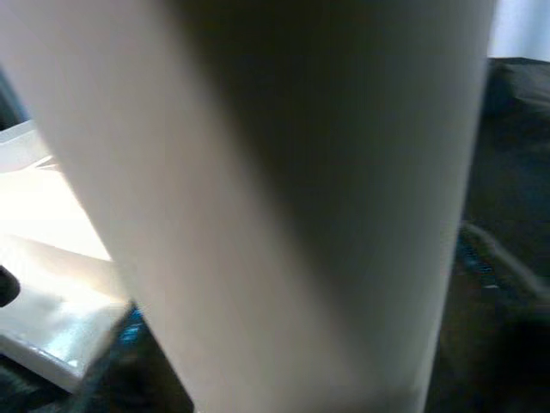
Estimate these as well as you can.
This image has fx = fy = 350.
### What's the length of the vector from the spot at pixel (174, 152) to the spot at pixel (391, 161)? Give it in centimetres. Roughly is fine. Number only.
3

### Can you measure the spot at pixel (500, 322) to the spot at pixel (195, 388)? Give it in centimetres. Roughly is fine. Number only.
6

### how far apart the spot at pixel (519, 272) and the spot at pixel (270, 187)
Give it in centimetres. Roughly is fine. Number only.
5

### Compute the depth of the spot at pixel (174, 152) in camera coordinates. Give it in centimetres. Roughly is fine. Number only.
5

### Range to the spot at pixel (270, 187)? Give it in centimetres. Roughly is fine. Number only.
5

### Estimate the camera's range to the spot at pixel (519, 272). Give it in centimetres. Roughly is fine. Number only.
6

